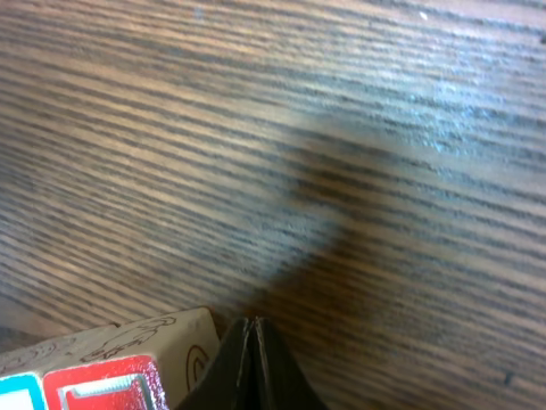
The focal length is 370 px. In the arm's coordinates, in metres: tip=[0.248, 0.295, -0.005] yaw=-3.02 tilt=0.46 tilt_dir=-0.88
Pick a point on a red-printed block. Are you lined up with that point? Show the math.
Red-printed block: at (116, 385)
Spot straight below the gripper: (250, 333)
Gap right in the image ≈ -0.019 m
Gap up in the image ≈ 0.000 m
Image right, in the arm's axes = (cos(yaw), sin(yaw)) = (cos(-3.02), sin(-3.02)) = (-0.993, -0.121)
Image up, in the arm's axes = (-sin(yaw), cos(yaw)) = (0.121, -0.993)
Move = gap right * image right + gap up * image up = -0.019 * (-0.993, -0.121) + 0.000 * (0.121, -0.993) = (0.019, 0.002) m
New position = tip + move = (0.248, 0.295) + (0.019, 0.002) = (0.267, 0.297) m
Length of the move = sqrt(0.019^2 + 0.002^2) = 0.019 m
Lined up (within 0.02 m)? 0.019 < 0.02, so yes
